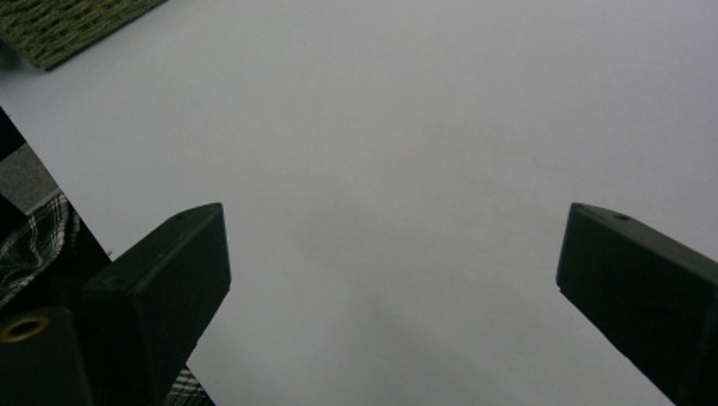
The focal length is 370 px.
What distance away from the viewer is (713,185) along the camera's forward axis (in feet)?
0.630

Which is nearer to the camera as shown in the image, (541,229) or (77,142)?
(541,229)

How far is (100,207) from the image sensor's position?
249 mm

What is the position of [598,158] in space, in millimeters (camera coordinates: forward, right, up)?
(210, 138, 25)

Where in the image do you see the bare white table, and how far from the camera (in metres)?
(407, 127), 0.242 metres

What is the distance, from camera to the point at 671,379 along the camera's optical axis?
0.223 ft

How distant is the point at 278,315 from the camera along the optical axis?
0.634 feet

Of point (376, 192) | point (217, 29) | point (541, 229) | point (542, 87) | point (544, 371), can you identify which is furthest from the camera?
point (217, 29)

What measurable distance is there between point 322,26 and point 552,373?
11.53 inches

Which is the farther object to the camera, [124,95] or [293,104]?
[124,95]

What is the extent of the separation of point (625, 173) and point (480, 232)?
89mm

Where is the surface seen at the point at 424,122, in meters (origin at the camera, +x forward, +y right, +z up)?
(0.242, 0.043, 0.053)

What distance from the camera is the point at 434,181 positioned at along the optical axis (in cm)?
21.9

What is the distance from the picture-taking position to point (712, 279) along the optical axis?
0.061 metres

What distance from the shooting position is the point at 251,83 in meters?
0.287

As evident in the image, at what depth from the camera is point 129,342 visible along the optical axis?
60 mm

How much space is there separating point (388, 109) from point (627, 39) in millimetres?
171

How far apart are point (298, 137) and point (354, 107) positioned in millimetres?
45
